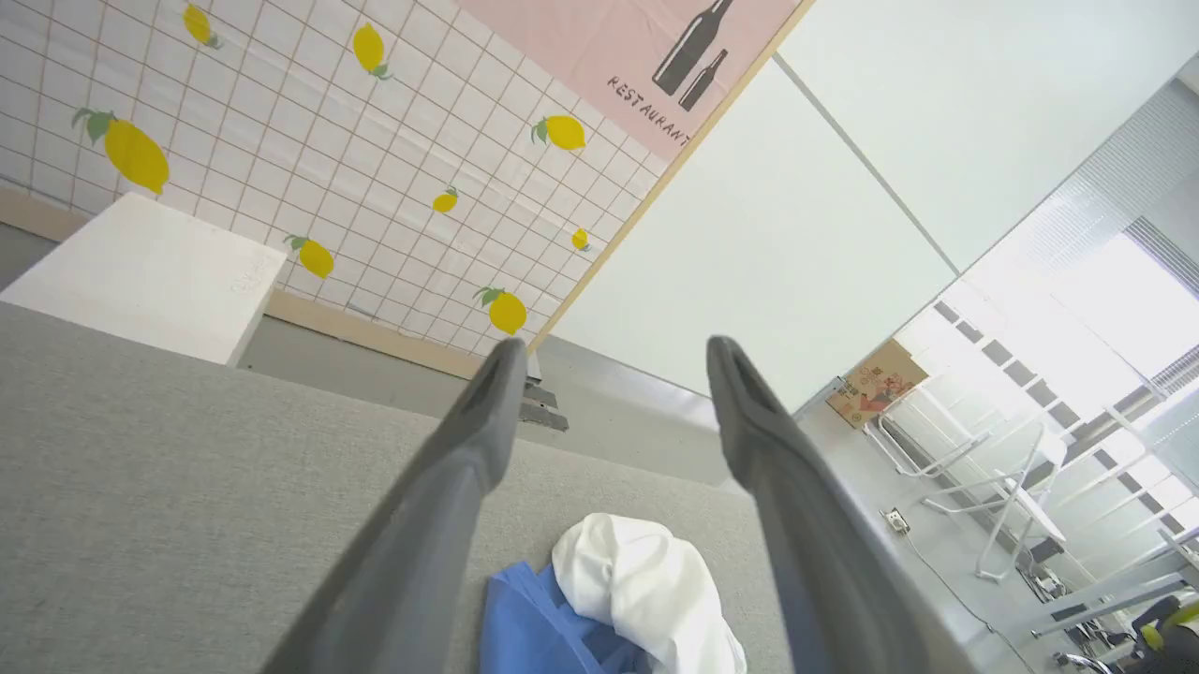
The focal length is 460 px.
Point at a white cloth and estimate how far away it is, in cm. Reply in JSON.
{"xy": [634, 578], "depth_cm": 31.4}
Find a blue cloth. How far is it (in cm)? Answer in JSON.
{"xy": [543, 639], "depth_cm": 29.0}
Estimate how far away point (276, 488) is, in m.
0.27
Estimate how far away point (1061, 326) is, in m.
2.39
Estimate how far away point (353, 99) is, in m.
0.60
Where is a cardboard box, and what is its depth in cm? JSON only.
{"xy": [884, 377], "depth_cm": 247.1}
